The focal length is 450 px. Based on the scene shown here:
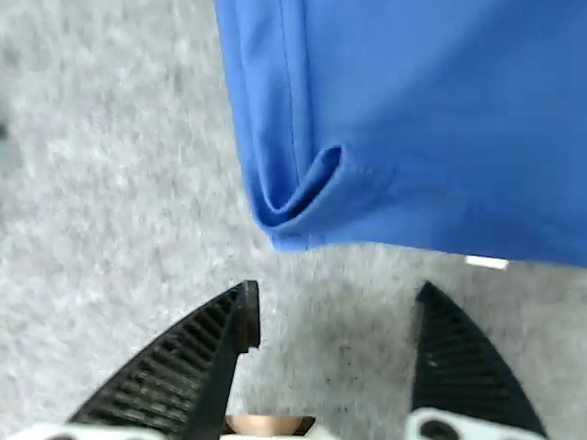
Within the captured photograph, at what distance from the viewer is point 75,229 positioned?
159 millimetres

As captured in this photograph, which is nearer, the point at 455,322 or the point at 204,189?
the point at 455,322

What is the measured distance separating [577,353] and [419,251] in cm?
8.3

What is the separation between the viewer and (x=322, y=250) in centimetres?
16.7

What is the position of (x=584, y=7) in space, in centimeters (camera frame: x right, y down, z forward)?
(8.3, -6.1, 13.1)

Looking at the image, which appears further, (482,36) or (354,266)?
(354,266)

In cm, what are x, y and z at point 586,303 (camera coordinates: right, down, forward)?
(11.4, 3.3, 18.0)

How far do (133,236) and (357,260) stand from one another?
3.26 inches

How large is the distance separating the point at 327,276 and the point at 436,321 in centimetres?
5.9

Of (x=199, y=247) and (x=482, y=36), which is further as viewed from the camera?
(x=199, y=247)

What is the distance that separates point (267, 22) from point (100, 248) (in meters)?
0.098

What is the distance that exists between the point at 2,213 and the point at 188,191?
6.6cm

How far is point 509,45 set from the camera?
13.7 cm

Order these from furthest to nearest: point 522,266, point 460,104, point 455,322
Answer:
point 522,266 > point 460,104 > point 455,322

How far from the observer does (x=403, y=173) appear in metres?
0.149

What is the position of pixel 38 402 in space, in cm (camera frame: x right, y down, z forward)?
(-11.0, 7.9, 19.1)

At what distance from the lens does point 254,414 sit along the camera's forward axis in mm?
197

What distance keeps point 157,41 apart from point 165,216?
58mm

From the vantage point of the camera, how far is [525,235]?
155 mm

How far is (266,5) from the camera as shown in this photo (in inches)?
5.16

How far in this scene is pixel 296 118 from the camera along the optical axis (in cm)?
14.4

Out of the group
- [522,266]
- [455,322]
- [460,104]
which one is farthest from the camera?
[522,266]

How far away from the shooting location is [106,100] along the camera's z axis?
5.55 inches
